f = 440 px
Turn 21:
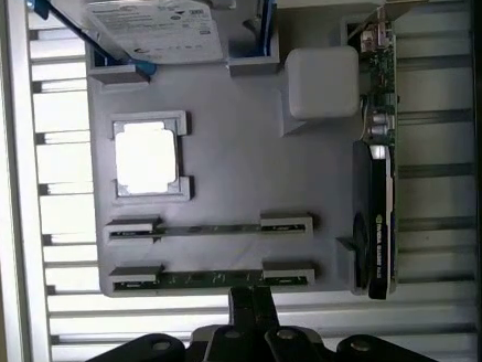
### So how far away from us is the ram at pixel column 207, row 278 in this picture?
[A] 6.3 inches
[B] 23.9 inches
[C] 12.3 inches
C

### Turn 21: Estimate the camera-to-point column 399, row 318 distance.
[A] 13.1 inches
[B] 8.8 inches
A

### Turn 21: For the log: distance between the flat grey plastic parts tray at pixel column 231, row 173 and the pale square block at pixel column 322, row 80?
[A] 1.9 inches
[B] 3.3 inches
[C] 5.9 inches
C

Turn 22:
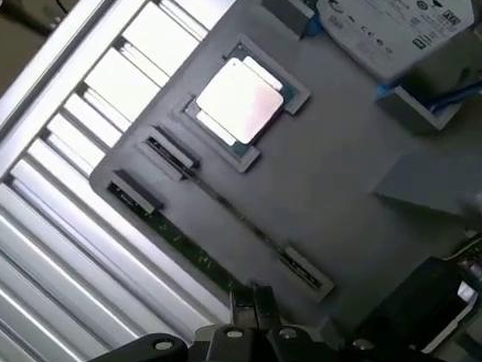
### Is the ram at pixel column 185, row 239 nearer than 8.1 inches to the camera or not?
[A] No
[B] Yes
A

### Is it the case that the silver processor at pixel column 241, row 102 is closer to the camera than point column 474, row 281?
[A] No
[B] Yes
A

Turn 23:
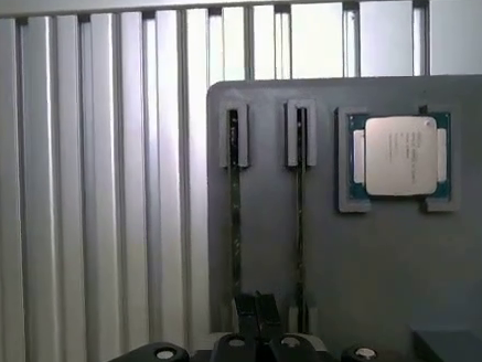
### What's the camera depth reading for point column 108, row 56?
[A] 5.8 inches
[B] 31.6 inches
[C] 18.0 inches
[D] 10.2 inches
D

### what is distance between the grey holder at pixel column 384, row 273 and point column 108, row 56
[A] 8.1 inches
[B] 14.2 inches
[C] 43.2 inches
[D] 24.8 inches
A

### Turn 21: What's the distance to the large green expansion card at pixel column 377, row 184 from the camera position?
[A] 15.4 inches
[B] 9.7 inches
B

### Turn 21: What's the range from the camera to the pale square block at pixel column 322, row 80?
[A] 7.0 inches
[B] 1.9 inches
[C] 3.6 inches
A

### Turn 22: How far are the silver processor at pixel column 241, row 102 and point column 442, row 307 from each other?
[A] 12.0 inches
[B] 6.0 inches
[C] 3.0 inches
B

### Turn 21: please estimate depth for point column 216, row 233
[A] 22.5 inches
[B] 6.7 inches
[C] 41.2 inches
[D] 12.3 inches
D

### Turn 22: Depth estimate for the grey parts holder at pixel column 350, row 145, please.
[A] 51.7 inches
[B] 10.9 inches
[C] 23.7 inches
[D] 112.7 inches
B

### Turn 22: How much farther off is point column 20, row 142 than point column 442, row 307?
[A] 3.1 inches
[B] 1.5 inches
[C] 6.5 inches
A

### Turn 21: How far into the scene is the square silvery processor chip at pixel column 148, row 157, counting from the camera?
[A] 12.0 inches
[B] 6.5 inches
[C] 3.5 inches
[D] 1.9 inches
A

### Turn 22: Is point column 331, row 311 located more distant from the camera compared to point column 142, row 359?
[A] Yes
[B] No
A

